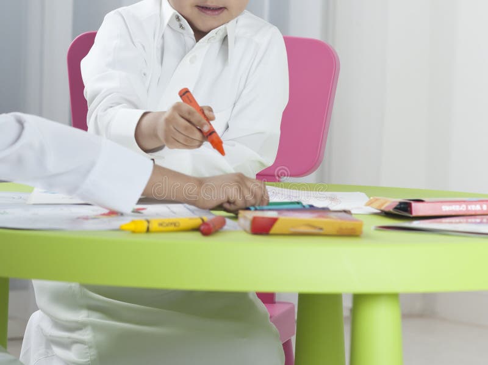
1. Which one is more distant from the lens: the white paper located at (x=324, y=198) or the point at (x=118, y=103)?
The point at (x=118, y=103) is the farther one.
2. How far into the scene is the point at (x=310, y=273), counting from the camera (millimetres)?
Approximately 989 millimetres.
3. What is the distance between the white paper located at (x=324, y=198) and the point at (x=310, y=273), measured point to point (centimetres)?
Around 48.9 centimetres.
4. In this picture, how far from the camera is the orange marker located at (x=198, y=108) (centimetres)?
It's 136.8 centimetres away.
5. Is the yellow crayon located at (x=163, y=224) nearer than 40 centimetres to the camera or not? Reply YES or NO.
NO
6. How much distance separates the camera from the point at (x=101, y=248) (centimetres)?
99.6 centimetres.
